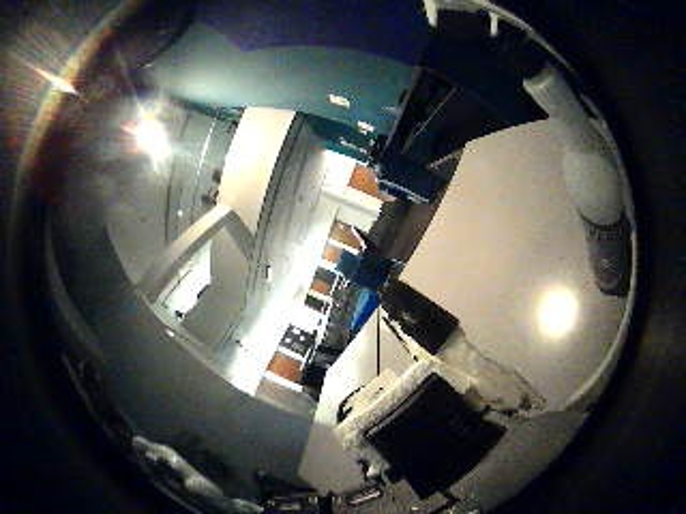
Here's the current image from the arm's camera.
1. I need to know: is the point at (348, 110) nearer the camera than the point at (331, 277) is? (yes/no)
yes
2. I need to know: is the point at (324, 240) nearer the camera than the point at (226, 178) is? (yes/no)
no
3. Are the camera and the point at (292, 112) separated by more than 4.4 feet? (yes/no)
yes
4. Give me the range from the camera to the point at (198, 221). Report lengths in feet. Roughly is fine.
~10 feet
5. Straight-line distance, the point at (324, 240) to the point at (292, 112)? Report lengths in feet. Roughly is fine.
~14 feet
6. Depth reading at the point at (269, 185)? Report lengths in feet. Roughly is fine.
~11 feet
